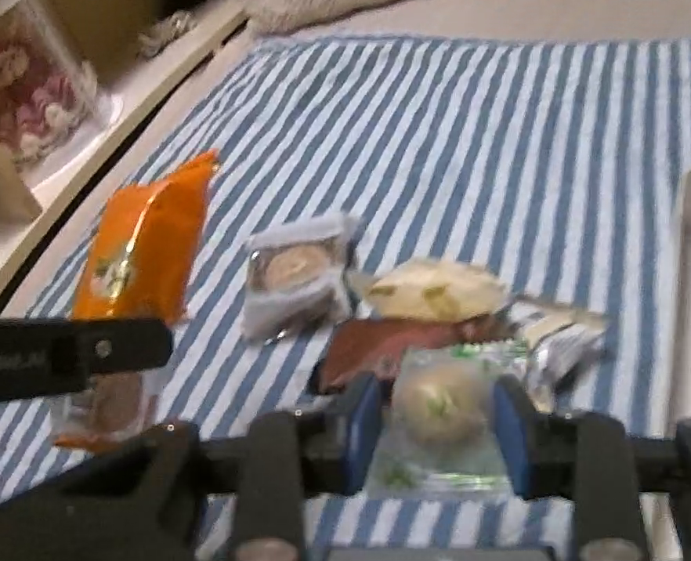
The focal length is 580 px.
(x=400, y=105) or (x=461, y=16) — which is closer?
(x=400, y=105)

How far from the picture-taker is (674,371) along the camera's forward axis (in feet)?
0.90

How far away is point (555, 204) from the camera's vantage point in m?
0.40

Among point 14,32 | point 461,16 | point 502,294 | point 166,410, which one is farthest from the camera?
point 461,16

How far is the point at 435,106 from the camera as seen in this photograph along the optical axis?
52.0cm

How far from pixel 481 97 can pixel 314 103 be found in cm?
16.9

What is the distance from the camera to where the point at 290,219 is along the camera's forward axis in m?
0.47

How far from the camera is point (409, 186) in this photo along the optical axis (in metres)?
0.46

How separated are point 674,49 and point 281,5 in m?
0.50

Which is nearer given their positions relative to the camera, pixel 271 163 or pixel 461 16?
pixel 271 163

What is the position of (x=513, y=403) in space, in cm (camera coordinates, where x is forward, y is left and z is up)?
(10.7, -3.2, -2.4)

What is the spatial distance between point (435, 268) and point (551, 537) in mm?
166

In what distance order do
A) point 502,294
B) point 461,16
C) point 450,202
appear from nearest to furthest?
point 502,294 → point 450,202 → point 461,16

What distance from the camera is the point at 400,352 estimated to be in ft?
0.99

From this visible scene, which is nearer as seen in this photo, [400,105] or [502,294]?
[502,294]

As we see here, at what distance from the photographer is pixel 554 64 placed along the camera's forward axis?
50.1cm

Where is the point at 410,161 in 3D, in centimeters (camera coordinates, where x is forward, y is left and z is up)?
(48.0, -5.3, 10.1)

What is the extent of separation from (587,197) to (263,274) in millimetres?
236

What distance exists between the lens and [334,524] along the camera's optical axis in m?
0.29

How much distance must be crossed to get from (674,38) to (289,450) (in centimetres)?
61.9

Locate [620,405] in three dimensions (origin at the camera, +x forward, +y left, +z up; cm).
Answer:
(27.5, -14.2, -6.7)

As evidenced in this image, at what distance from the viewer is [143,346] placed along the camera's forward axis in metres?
0.17

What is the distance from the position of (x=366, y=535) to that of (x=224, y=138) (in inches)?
15.84
